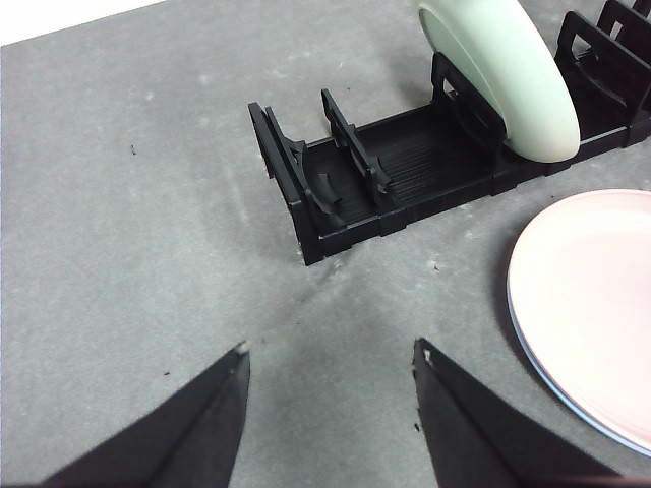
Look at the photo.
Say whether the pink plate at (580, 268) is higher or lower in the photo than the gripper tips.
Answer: The pink plate at (580, 268) is higher in the photo.
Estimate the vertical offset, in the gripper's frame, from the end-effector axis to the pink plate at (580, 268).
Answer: The gripper should go 2.7 in down.
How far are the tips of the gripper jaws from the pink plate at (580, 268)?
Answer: 11.5 in away.
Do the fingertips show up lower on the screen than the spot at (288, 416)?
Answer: No.
